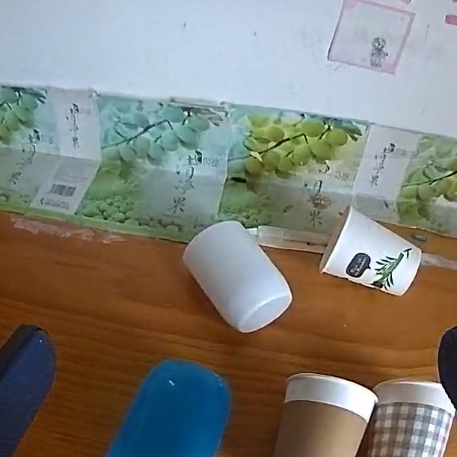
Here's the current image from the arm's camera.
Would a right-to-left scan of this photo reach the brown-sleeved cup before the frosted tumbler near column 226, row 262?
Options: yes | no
yes

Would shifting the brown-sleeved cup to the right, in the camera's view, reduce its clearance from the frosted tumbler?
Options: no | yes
no

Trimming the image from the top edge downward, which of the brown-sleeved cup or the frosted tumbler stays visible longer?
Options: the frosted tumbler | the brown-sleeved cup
the brown-sleeved cup

